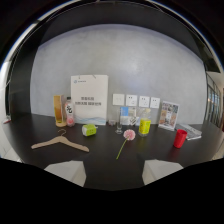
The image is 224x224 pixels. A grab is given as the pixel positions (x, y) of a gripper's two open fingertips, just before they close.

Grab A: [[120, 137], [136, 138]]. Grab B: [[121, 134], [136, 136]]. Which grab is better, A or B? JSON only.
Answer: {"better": "B", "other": "slips"}

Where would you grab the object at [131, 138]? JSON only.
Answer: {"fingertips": [[122, 134], [136, 137]]}

